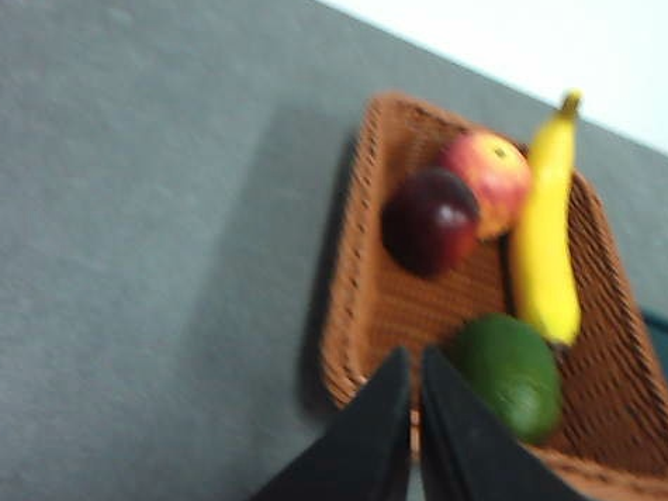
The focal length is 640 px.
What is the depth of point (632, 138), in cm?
81.5
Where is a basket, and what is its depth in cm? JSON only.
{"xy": [356, 280], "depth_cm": 30.7}
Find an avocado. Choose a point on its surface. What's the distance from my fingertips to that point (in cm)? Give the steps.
Where the fingertips would meet: pixel (420, 365), depth ~ 12.3 cm
Avocado: pixel (514, 375), depth ~ 30.7 cm
Forward = object depth - fingertip depth = 30.7 - 12.3 = 18.4 cm
Right of the fingertips ~ 4.6 cm
Down from the fingertips ~ 4.9 cm
Straight-line distance = sqrt(forward**2 + right**2 + down**2) = sqrt(18.4**2 + 4.6**2 + 4.9**2) = 19.6 cm
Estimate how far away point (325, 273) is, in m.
0.39
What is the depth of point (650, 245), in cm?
61.6
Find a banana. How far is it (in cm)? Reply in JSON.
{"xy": [544, 225], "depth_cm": 43.9}
